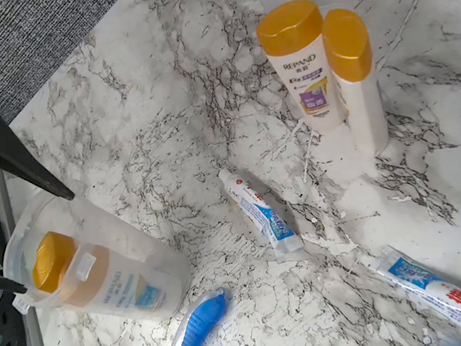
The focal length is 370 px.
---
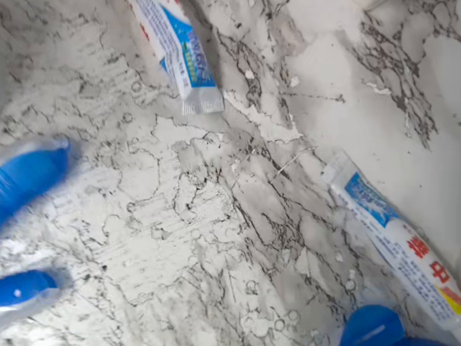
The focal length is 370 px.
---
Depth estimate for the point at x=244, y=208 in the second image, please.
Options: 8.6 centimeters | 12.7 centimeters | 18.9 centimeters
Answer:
18.9 centimeters
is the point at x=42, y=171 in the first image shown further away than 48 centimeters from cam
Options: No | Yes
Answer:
No
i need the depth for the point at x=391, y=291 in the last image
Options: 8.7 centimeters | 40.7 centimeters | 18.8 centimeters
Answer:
18.8 centimeters
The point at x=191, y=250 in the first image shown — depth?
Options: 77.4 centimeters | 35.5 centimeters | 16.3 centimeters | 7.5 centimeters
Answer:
35.5 centimeters
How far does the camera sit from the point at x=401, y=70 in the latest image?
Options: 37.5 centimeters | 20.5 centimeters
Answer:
20.5 centimeters
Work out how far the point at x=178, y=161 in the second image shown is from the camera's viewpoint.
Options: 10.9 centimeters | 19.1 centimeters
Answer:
19.1 centimeters
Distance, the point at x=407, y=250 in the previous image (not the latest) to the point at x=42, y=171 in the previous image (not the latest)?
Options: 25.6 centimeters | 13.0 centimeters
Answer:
25.6 centimeters
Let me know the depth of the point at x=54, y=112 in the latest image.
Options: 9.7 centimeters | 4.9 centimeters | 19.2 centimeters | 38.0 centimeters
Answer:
19.2 centimeters
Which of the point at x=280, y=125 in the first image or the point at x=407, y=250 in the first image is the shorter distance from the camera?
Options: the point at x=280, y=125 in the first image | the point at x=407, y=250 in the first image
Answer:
the point at x=407, y=250 in the first image
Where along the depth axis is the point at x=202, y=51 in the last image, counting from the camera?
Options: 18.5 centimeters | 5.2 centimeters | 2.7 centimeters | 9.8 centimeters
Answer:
18.5 centimeters
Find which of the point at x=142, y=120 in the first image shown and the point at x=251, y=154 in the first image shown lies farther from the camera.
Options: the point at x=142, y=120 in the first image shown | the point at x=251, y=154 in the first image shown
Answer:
the point at x=142, y=120 in the first image shown
